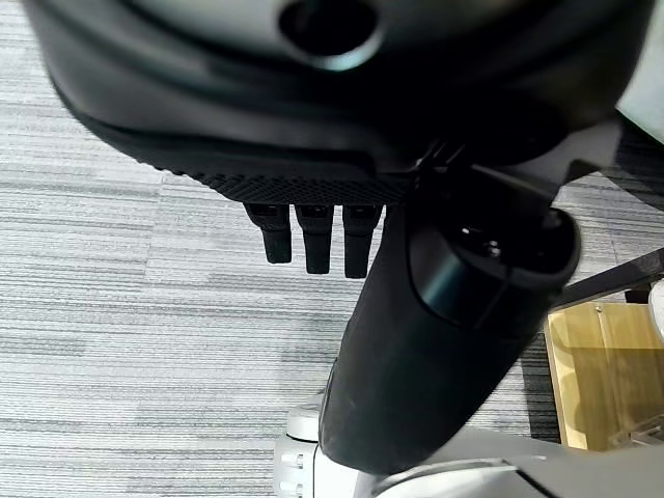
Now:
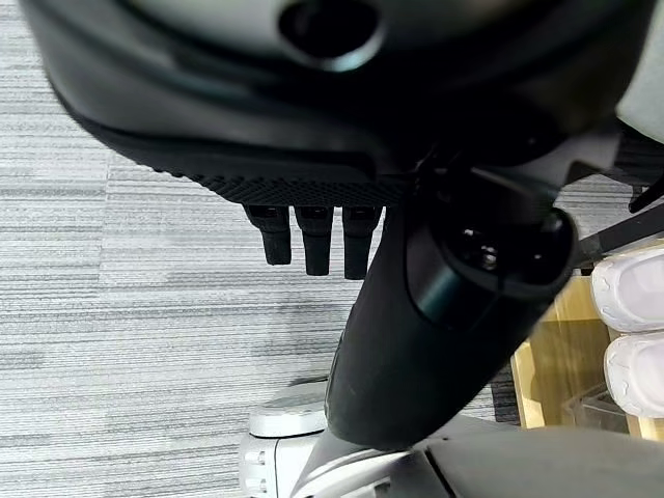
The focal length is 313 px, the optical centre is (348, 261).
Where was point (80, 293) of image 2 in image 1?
[126, 286]
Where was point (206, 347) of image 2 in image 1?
[239, 348]
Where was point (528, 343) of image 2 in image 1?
[572, 370]
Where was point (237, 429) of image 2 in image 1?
[262, 433]
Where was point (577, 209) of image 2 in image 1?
[621, 236]
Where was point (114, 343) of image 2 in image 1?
[152, 337]
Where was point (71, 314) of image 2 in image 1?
[115, 306]
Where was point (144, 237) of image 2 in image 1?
[190, 237]
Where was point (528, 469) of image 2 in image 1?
out of view
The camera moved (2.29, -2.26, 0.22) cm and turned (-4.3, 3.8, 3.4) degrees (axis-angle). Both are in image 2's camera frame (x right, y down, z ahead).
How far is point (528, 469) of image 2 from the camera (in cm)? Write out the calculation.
Same point in image 1: out of view, so can't triangulate
Estimated depth ≈ 7.4 cm
